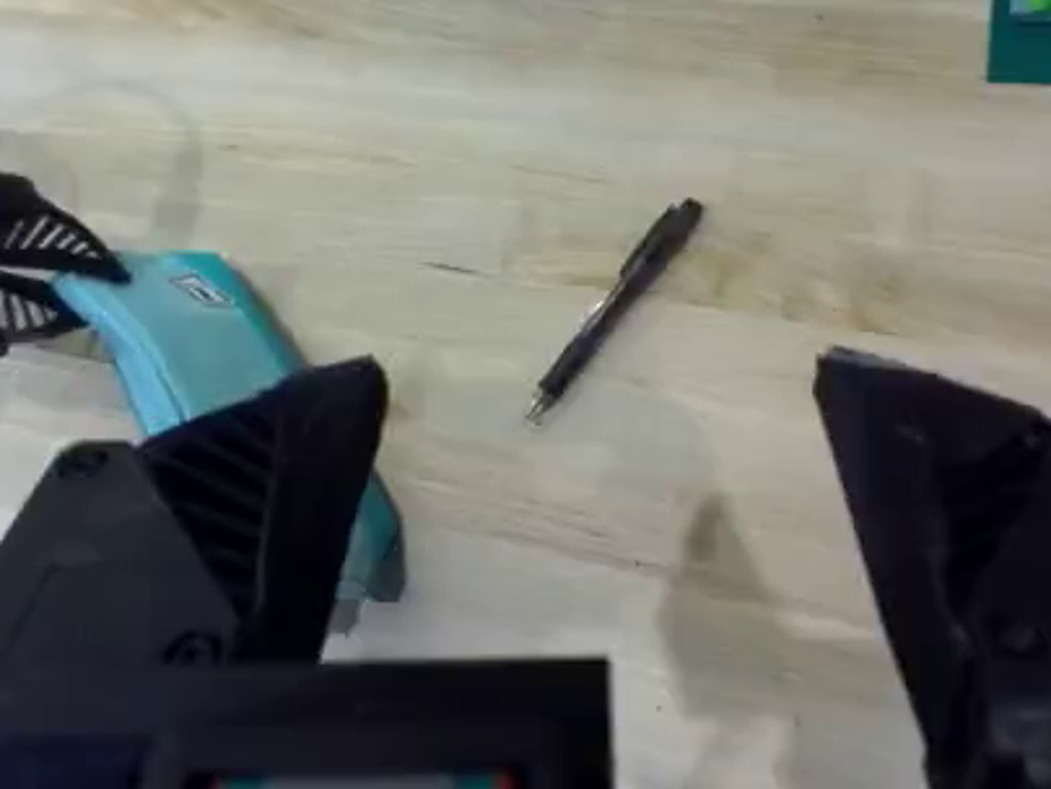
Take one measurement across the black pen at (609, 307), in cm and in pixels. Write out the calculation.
Real span ≈ 13.5 cm
Edge pixels: (532, 402), (696, 202)
Span in the image = sqrt((696 - 532)^2 + (402 - 202)^2) = 259 px
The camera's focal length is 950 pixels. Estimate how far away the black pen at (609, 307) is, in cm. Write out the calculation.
Depth = focal length * real span / span in the image = 950 * 13.5 / 259 = 49.5 cm
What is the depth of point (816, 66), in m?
0.517
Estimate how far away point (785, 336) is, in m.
0.473
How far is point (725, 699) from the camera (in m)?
0.427
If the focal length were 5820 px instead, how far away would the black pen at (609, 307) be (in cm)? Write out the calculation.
Depth = focal length * real span / span in the image = 5820 * 13.5 / 259 = 303.4 cm
